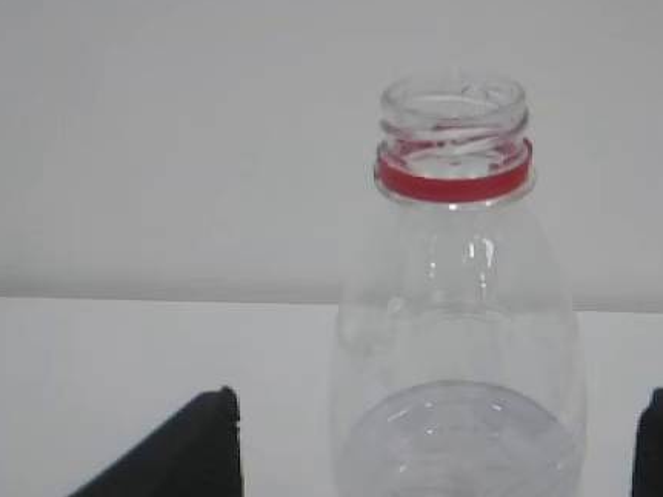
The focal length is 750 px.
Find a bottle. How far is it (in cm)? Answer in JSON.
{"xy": [431, 471], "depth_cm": 16.5}
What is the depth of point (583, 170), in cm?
43.5
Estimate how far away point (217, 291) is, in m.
0.49
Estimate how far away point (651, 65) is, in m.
0.40
